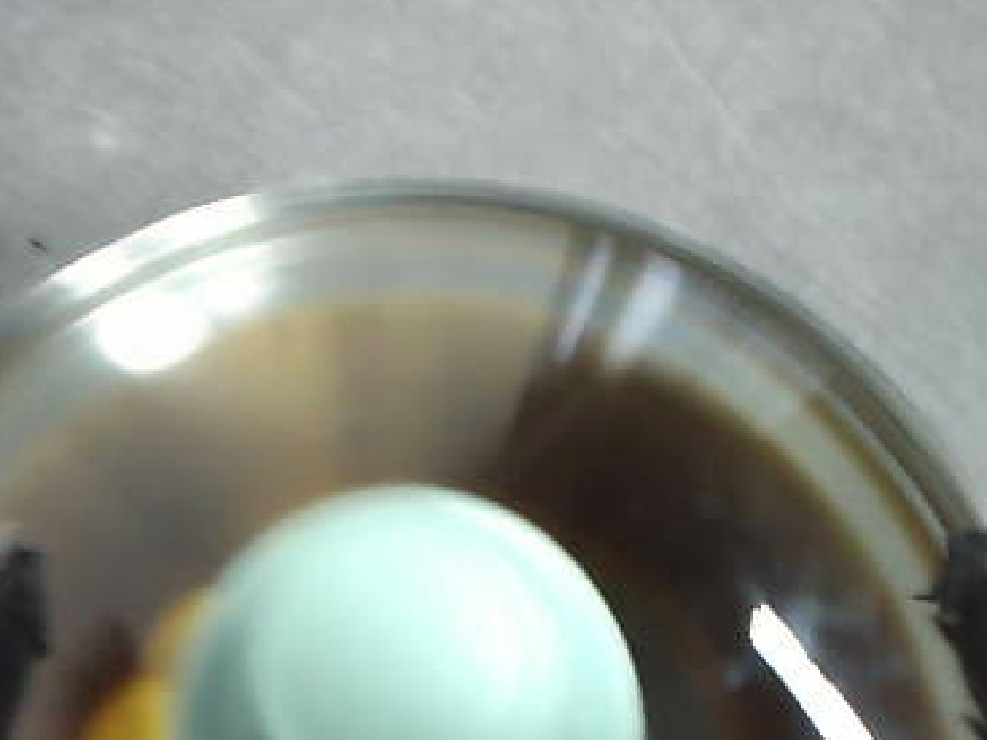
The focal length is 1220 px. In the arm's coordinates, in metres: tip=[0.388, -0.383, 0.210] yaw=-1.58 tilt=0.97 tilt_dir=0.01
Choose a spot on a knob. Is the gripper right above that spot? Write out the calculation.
Knob: at (415, 717)
Going straight down, the gripper lands at: (505, 577)
Error right in the image ≈ -0.008 m
Error up in the image ≈ -0.016 m
Image right, in the arm's axes = (cos(yaw), sin(yaw)) = (cos(-1.58), sin(-1.58)) = (-0.009, -1.000)
Image up, in the arm's axes = (-sin(yaw), cos(yaw)) = (1.000, -0.009)
Move = error right * image right + error up * image up = -0.008 * (-0.009, -1.000) + (-0.016) * (1.000, -0.009) = (-0.016, 0.008) m
Goal = tip + move = (0.388, -0.383) + (-0.016, 0.008) = (0.372, -0.375) m
Length of the move = sqrt((-0.016)^2 + 0.008^2) = 0.018 m
Lined up (within 0.02 m)? 0.018 < 0.02, so yes
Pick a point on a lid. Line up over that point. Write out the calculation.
Lid: at (692, 448)
Going straight down, the gripper lands at: (505, 577)
Error right in the image ≈ 0.025 m
Error up in the image ≈ 0.029 m
Image right, in the arm's axes = (cos(yaw), sin(yaw)) = (cos(-1.58), sin(-1.58)) = (-0.009, -1.000)
Image up, in the arm's axes = (-sin(yaw), cos(yaw)) = (1.000, -0.009)
Move = error right * image right + error up * image up = 0.025 * (-0.009, -1.000) + 0.029 * (1.000, -0.009) = (0.029, -0.025) m
Goal = tip + move = (0.388, -0.383) + (0.029, -0.025) = (0.417, -0.408) m
Length of the move = sqrt(0.029^2 + (-0.025)^2) = 0.038 m
Lined up already (within 0.02 m)? 0.038 >= 0.02, so no
